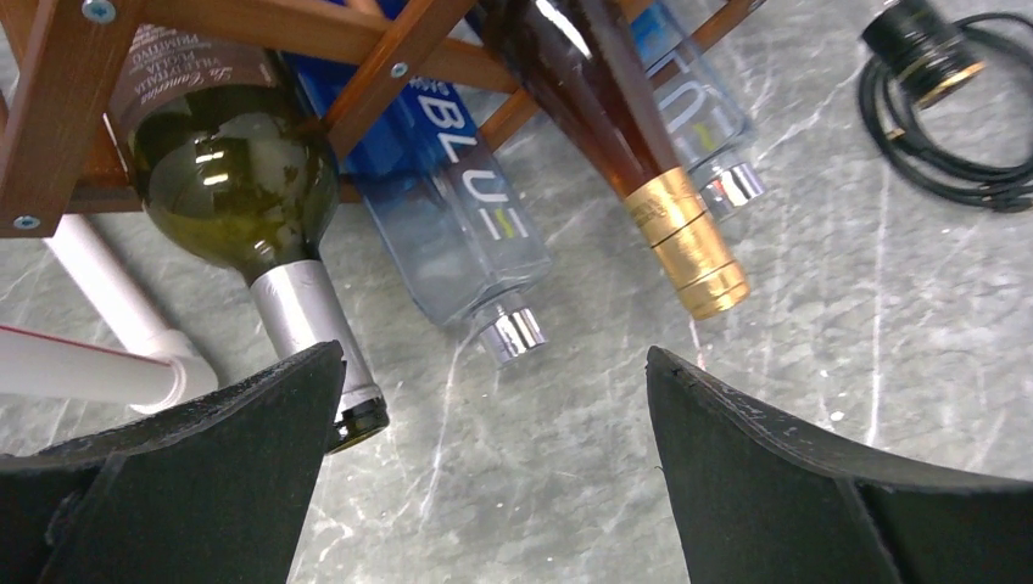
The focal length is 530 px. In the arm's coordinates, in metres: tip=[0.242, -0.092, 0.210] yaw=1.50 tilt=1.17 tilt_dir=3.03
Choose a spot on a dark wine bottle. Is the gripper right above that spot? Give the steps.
Dark wine bottle: at (560, 41)
Spot straight below the gripper: (482, 407)
Error right in the picture ≈ 0.028 m
Error up in the picture ≈ 0.144 m
Picture right, in the arm's axes = (cos(yaw), sin(yaw)) = (cos(1.50), sin(1.50)) = (0.071, 0.997)
Picture up, in the arm's axes = (-sin(yaw), cos(yaw)) = (-0.997, 0.071)
Move = error right × picture right + error up × picture up = 0.028 × (0.071, 0.997) + 0.144 × (-0.997, 0.071) = (-0.142, 0.038) m
New position = tip + move = (0.242, -0.092) + (-0.142, 0.038) = (0.100, -0.054) m
Length of the move = √((-0.142)² + 0.038²) = 0.147 m
Lined up (within 0.02 m)? 0.147 ≥ 0.02, so no
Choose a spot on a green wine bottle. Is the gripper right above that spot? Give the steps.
Green wine bottle: at (227, 149)
Spot straight below the gripper: (482, 407)
Error right in the picture ≈ -0.096 m
Error up in the picture ≈ 0.076 m
Picture right, in the arm's axes = (cos(yaw), sin(yaw)) = (cos(1.50), sin(1.50)) = (0.071, 0.997)
Picture up, in the arm's axes = (-sin(yaw), cos(yaw)) = (-0.997, 0.071)
Move = error right × picture right + error up × picture up = -0.096 × (0.071, 0.997) + 0.076 × (-0.997, 0.071) = (-0.083, -0.090) m
New position = tip + move = (0.242, -0.092) + (-0.083, -0.090) = (0.159, -0.182) m
Length of the move = √((-0.083)² + (-0.090)²) = 0.122 m
Lined up (within 0.02 m)? 0.122 ≥ 0.02, so no
